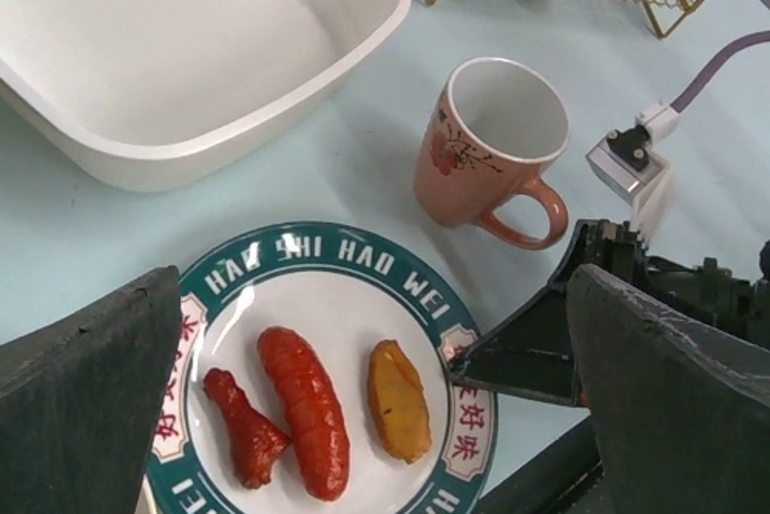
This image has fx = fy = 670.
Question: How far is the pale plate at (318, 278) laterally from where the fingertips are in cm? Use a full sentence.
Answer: Measured left/right from the fingertips, the pale plate at (318, 278) sits 4 centimeters to the left.

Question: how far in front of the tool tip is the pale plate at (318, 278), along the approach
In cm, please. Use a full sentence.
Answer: In the gripper's forward direction, the gap from the tips to the pale plate at (318, 278) measures 14 centimeters.

